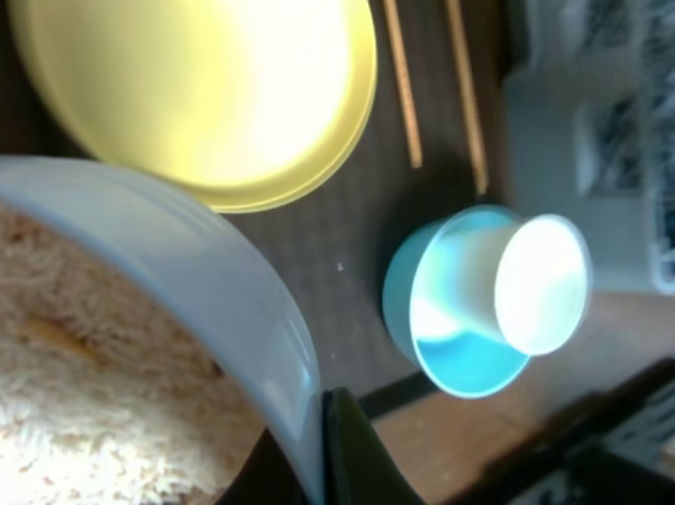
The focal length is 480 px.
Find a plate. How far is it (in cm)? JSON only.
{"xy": [202, 76], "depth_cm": 25.9}
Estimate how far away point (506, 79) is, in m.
0.363
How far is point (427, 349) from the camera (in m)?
0.334
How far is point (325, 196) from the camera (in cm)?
29.9
